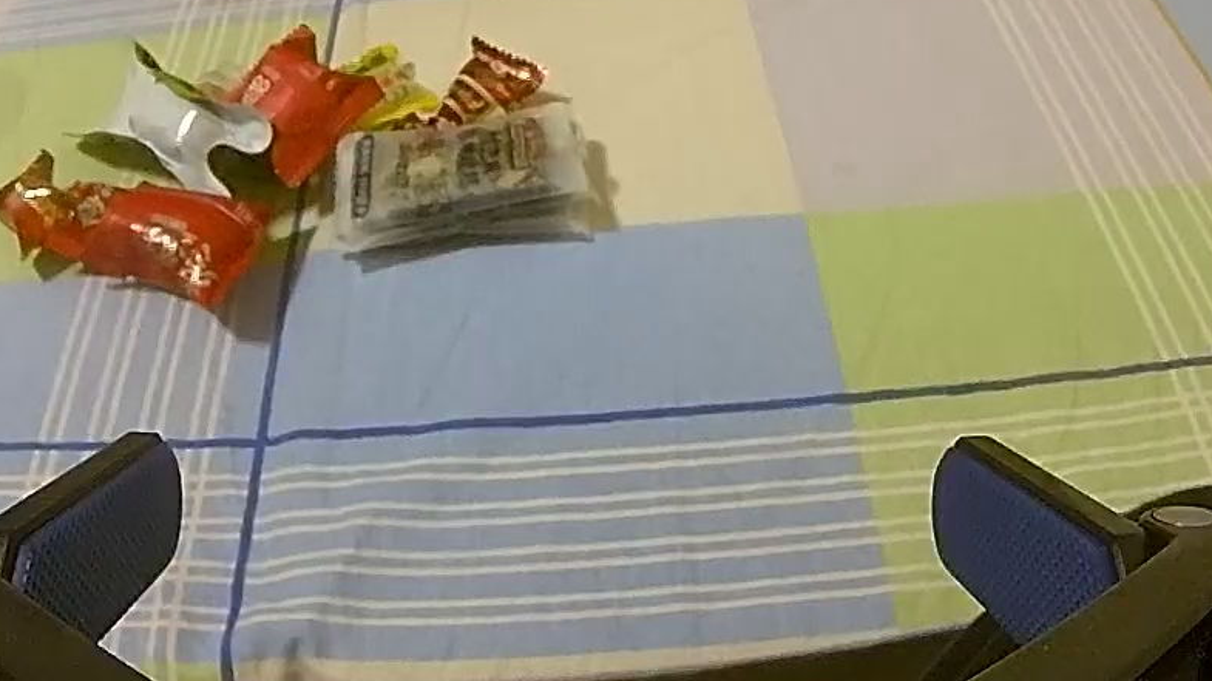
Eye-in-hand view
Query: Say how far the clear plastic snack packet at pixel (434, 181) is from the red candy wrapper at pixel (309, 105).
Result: 5.6cm
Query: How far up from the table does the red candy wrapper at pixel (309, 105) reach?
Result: 3.8cm
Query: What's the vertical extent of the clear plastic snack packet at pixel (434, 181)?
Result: 2.2cm
